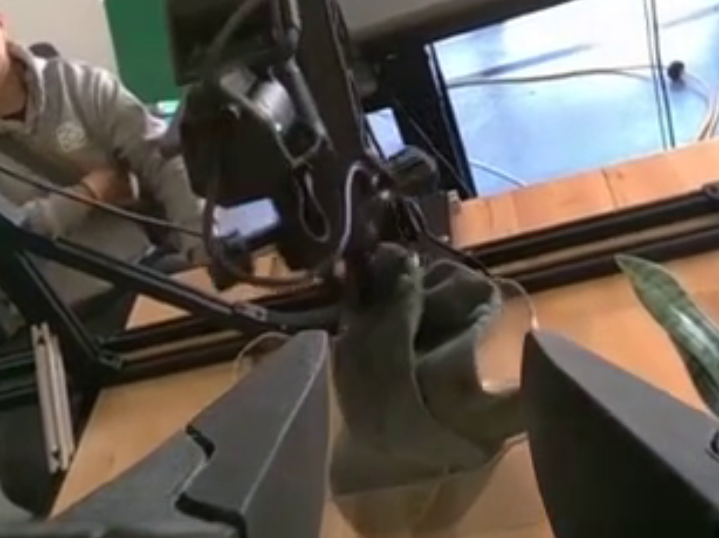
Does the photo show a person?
Yes

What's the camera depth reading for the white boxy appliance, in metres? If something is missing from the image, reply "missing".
missing

